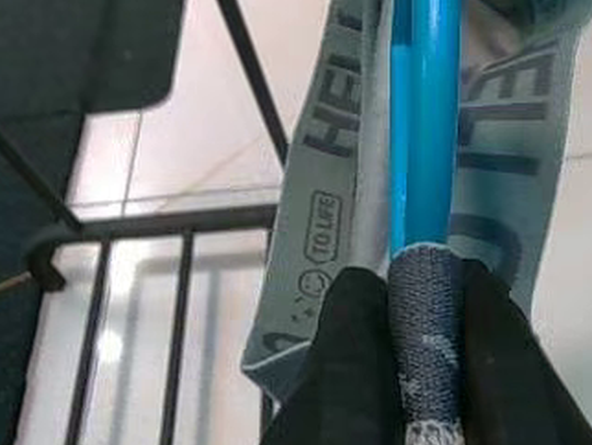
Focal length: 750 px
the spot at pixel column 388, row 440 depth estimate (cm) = 6.9
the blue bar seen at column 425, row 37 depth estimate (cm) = 10.2
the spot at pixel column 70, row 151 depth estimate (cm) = 114.0
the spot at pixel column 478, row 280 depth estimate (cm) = 8.8
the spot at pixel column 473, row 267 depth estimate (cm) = 9.1
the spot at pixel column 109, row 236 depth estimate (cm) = 92.5
